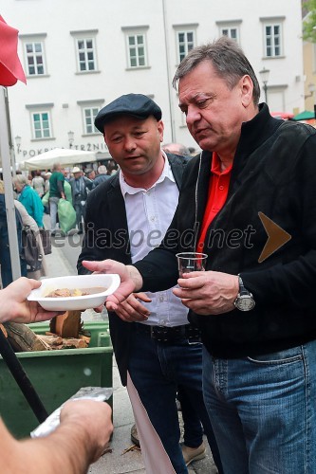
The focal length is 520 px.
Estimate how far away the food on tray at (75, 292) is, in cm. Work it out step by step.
Edges: (46, 293), (105, 291)
True size ~ 22.6 cm
Size in pixels = sqrt((105 - 46)**2 + (293 - 291)**2) = 59 px
Distance = focal length * true size / size in pixels = 520 * 22.6 / 59 = 199.2 cm
